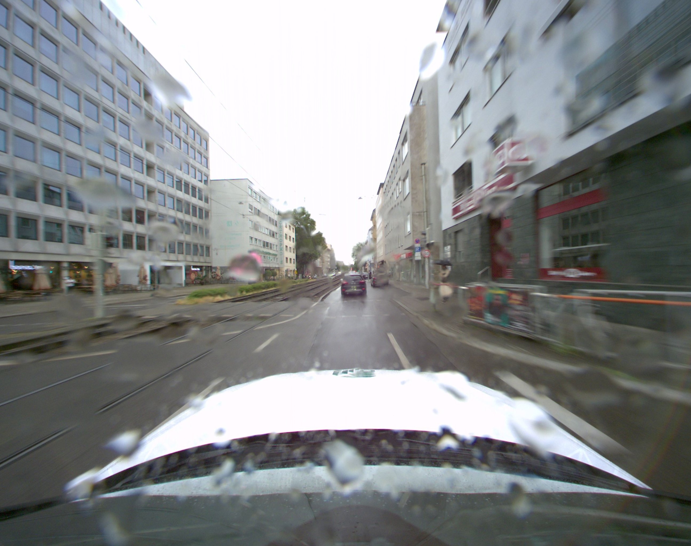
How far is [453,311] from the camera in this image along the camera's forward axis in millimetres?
8282

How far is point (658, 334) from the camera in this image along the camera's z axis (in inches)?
137

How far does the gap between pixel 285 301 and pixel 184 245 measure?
121 ft

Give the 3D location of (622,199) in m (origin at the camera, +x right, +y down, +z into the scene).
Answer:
(6.00, -1.56, 5.70)

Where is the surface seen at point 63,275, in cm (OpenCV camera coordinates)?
(-2713, 39, 2447)

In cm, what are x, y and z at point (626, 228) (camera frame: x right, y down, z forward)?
(604, -93, 565)

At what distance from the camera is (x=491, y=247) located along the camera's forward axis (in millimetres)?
12129

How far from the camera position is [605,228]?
614cm

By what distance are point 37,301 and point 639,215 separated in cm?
3092

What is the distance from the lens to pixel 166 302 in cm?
1565

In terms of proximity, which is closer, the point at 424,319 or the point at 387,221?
the point at 424,319

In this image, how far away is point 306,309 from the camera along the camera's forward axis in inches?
415

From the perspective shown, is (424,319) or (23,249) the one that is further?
(23,249)

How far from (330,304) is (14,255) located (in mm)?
27592

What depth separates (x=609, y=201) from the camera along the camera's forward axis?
19.7ft

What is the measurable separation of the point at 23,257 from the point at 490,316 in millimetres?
34033

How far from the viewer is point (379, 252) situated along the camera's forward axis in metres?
59.6

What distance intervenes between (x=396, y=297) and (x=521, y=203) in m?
7.03

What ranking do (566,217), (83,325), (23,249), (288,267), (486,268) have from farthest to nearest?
(288,267)
(23,249)
(566,217)
(486,268)
(83,325)

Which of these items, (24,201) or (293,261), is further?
(293,261)

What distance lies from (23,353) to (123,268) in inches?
1249

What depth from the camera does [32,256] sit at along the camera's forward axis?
21974 mm

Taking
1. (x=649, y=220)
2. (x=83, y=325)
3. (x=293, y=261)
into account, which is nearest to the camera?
(x=649, y=220)
